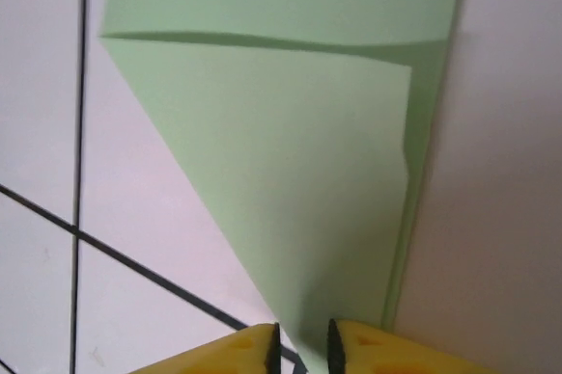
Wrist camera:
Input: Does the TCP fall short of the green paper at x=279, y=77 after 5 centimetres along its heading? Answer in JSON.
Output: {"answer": false}
